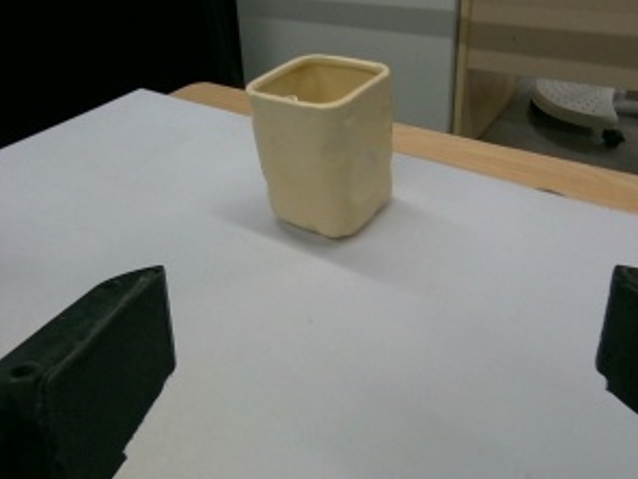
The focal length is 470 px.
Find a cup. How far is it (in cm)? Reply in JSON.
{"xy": [320, 186], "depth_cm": 31.7}
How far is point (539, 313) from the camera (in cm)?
28.4
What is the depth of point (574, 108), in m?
1.617
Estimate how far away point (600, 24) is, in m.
1.169
